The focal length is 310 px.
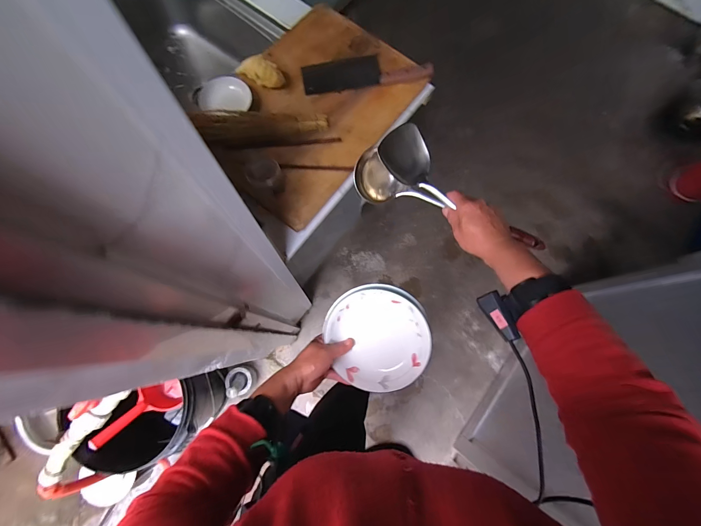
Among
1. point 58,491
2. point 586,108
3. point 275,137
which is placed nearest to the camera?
point 275,137

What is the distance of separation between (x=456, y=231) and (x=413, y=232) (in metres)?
1.058

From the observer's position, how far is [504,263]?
0.451 metres

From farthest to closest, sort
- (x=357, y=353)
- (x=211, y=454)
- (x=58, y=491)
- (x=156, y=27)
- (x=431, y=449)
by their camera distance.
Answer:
1. (x=431, y=449)
2. (x=156, y=27)
3. (x=58, y=491)
4. (x=357, y=353)
5. (x=211, y=454)

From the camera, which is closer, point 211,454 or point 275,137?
point 211,454

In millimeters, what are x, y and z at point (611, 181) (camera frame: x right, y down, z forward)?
(1528, -478, 1832)

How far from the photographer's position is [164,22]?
1.004 meters

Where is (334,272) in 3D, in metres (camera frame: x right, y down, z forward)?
(-0.077, 0.044, 1.479)

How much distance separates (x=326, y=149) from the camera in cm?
69.3

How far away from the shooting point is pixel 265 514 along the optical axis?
24.7 cm

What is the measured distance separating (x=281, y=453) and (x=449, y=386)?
1137 mm

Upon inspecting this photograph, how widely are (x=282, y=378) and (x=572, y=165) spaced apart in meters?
2.234

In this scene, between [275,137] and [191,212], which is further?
[275,137]

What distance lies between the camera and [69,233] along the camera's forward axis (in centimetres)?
20.2

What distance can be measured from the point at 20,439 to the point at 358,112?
6.024 feet

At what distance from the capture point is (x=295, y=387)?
50.2 centimetres

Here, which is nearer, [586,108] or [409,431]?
[409,431]

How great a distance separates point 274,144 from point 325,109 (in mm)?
150

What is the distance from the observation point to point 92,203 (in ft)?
0.687

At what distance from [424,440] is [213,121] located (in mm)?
1372

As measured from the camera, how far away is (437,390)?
137.8cm

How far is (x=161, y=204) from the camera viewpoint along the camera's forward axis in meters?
0.257

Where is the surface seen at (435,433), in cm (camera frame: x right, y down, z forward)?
(36.2, 72.3, 133.3)
